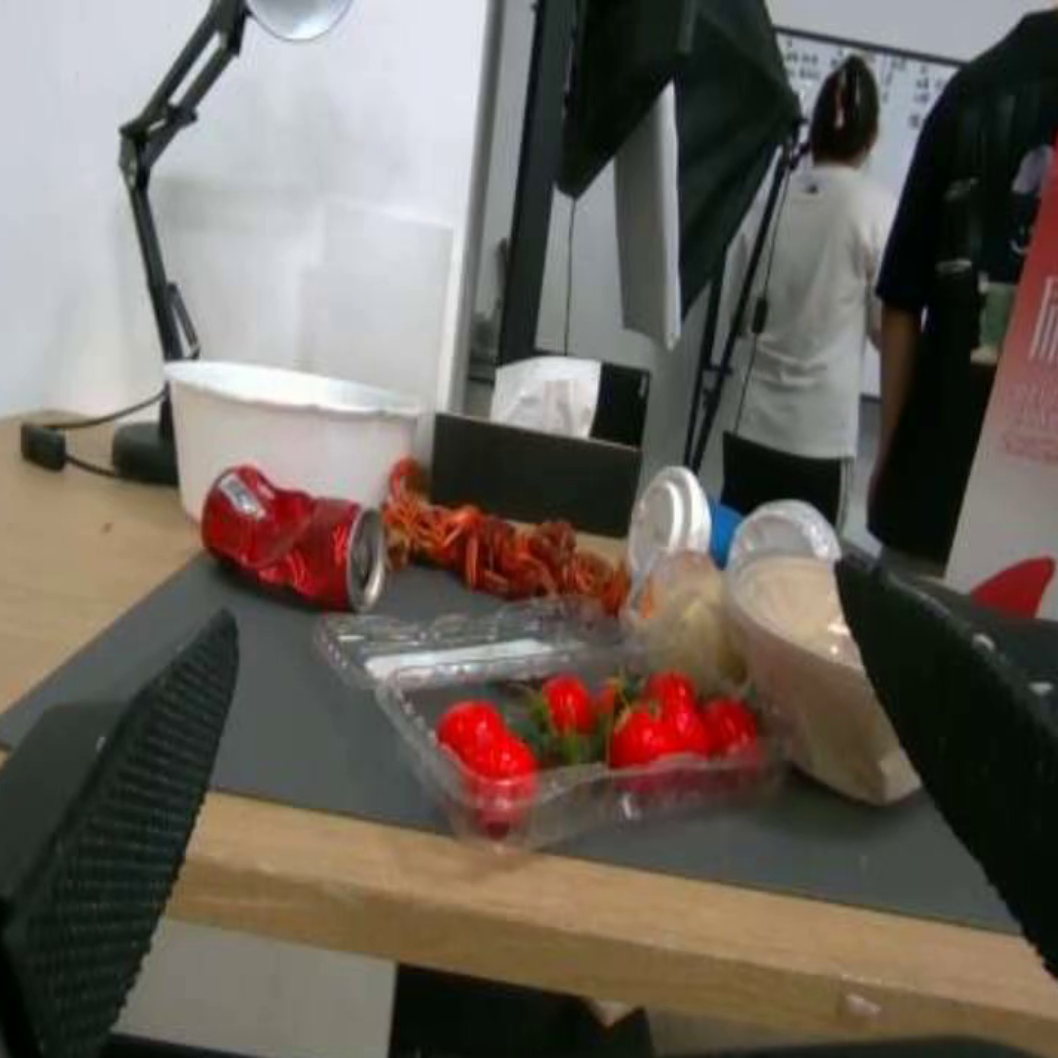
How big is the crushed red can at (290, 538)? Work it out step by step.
Actual span ~ 12.8 cm
Edge pixels: (204, 507), (386, 572)
Apparent span = sqrt((386 - 204)**2 + (572 - 507)**2) = 193 px
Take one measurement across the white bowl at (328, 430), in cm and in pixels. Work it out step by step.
Actual span ~ 18.7 cm
Edge pixels: (176, 442), (416, 424)
Apparent span = sqrt((416 - 176)**2 + (442 - 424)**2) = 241 px
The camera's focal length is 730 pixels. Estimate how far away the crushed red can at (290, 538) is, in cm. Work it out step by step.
Depth = focal length * actual span / apparent span = 730 * 12.8 / 193 = 48.4 cm
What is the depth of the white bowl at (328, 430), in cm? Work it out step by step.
Depth = focal length * actual span / apparent span = 730 * 18.7 / 241 = 56.6 cm
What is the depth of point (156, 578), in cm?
46.8
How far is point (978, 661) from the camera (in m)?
0.084
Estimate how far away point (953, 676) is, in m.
0.089
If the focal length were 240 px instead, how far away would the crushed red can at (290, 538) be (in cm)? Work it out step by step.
Depth = focal length * actual span / apparent span = 240 * 12.8 / 193 = 15.9 cm
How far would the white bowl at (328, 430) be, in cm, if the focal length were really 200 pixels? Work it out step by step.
Depth = focal length * actual span / apparent span = 200 * 18.7 / 241 = 15.5 cm
